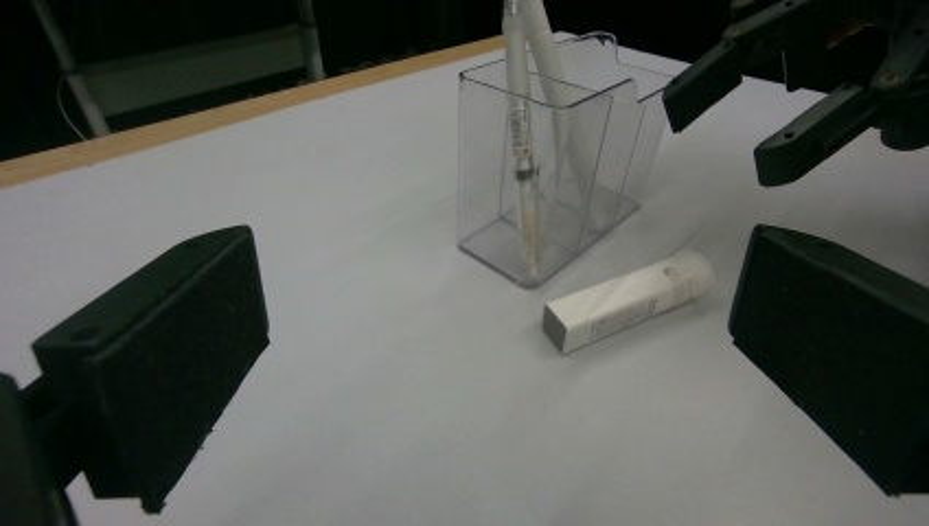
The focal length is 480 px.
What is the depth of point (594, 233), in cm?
28.8
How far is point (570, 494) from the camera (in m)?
0.175
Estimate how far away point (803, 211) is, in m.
0.330
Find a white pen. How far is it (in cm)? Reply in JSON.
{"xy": [513, 31], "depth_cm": 23.5}
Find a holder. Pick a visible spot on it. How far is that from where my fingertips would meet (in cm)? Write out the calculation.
Where the fingertips would meet: at (485, 242), depth ≈ 10.8 cm
Holder: at (599, 130), depth ≈ 22.5 cm
Ahead = object depth − fingertip depth = 22.5 − 10.8 = 11.7 cm
Right of the fingertips ≈ 5.9 cm
Down from the fingertips ≈ -5.8 cm
Total distance = √(ahead² + right² + down²) = √(11.7² + 5.9² + (-5.8)²) = 14.3 cm
